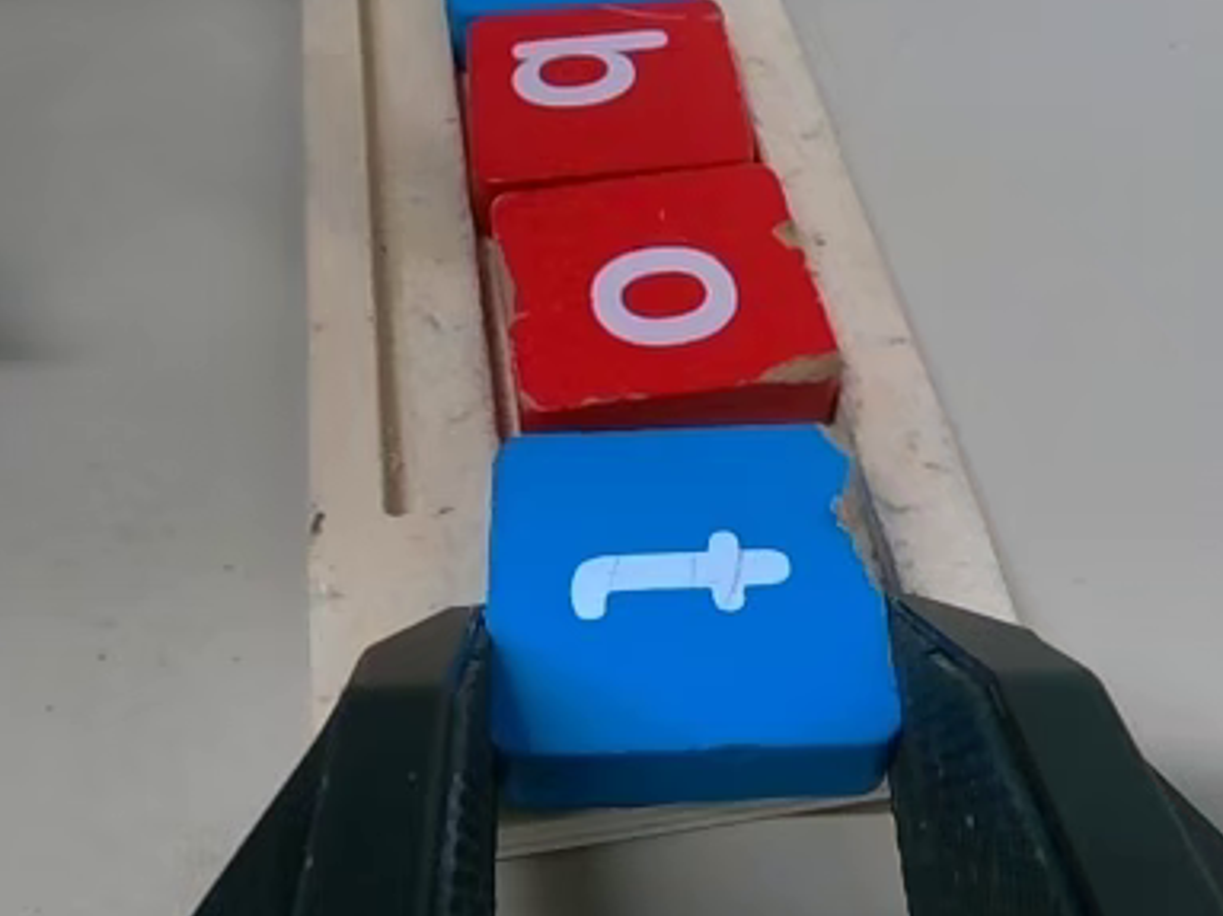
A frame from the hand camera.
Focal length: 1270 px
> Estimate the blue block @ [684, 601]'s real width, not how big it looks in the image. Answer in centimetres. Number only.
3.0
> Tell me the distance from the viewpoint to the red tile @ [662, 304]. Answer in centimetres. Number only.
12.1
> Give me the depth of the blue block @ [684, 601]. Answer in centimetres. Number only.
9.6
